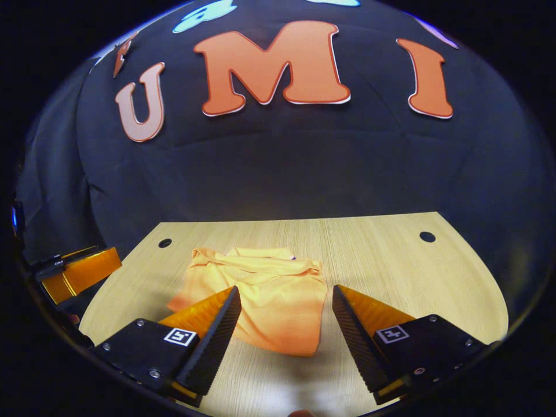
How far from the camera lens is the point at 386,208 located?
502 mm

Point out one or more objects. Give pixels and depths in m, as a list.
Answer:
- shirt (263, 298): 0.310 m

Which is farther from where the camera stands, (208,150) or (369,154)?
(208,150)

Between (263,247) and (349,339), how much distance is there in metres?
0.390

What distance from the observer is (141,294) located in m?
0.315

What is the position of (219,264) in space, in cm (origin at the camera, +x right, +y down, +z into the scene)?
(-13.9, 14.8, 40.3)

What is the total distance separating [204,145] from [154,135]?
0.622ft

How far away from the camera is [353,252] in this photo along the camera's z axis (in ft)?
1.309

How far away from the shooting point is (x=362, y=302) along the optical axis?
0.336 feet

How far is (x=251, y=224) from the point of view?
22.26 inches

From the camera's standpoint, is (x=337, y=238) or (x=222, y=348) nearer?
(x=222, y=348)

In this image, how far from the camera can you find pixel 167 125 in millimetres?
409

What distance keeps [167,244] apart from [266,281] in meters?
0.363

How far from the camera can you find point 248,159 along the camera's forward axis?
0.458 m

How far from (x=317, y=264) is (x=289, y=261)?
62mm

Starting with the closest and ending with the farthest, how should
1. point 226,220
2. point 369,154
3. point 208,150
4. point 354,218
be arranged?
point 369,154, point 208,150, point 354,218, point 226,220

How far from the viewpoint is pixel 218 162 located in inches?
18.55

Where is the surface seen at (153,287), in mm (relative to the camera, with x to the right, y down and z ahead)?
(-310, 219, 341)
